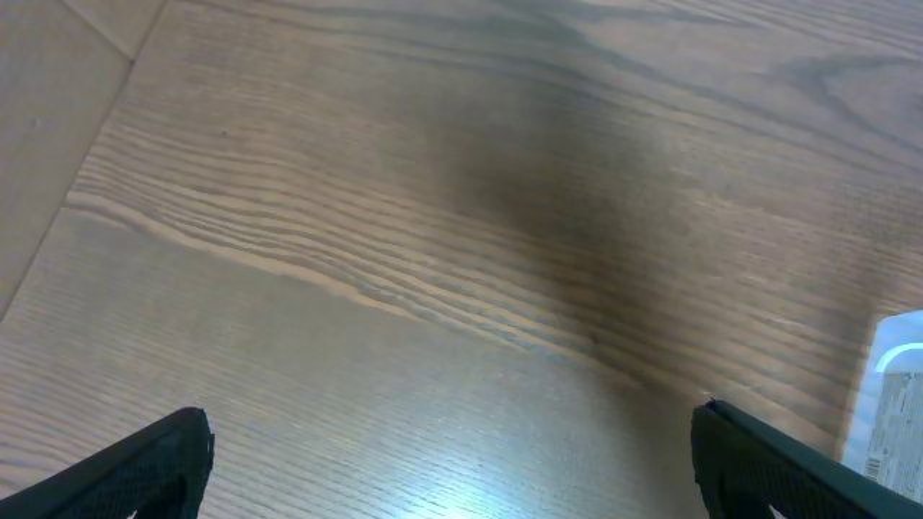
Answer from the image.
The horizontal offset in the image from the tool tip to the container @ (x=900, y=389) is 0.28 m right.
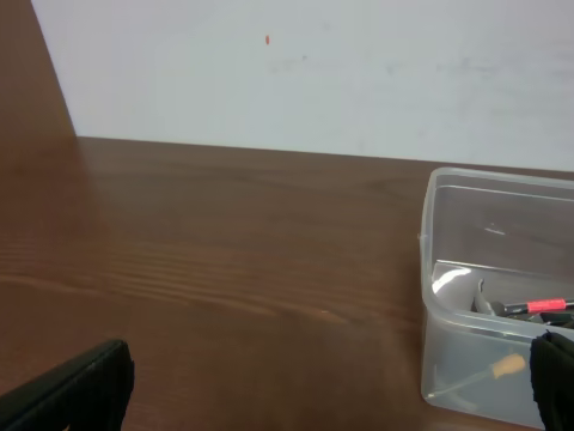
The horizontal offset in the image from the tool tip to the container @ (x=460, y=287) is 0.11 m right.
